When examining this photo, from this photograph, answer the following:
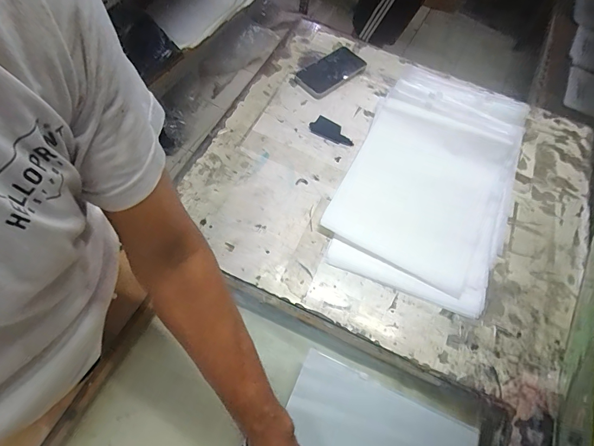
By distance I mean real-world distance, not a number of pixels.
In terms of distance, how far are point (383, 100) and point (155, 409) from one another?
66.8 cm

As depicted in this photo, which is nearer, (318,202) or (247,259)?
(247,259)

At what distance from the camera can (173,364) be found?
51.3cm

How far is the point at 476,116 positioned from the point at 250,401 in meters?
0.641

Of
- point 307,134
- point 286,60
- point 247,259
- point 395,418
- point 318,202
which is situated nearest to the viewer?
point 395,418

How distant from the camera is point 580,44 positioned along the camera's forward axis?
1.390m

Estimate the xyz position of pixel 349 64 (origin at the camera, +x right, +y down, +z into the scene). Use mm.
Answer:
(116, -348, 791)

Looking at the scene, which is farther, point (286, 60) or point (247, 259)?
point (286, 60)

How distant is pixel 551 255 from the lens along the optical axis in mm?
624

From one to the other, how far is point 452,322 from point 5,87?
582 millimetres

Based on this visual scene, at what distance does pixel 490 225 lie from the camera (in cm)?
63.3

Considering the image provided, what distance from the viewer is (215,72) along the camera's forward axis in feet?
5.481

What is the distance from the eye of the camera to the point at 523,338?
54.9 cm

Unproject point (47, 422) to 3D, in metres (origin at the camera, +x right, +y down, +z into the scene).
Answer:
(-0.304, 0.243, 0.438)

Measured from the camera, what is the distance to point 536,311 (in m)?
0.571

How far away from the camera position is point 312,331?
1.814ft

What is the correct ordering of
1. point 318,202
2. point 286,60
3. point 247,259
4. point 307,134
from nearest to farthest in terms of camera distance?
point 247,259
point 318,202
point 307,134
point 286,60

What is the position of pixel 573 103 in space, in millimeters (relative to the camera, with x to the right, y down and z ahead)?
(1054, -454, 1372)

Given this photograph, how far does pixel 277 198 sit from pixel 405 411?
0.373 meters

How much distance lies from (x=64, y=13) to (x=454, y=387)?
23.16 inches

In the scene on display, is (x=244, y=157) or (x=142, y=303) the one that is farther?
(x=244, y=157)

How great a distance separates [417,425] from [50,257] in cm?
46.7

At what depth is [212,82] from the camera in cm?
166.6
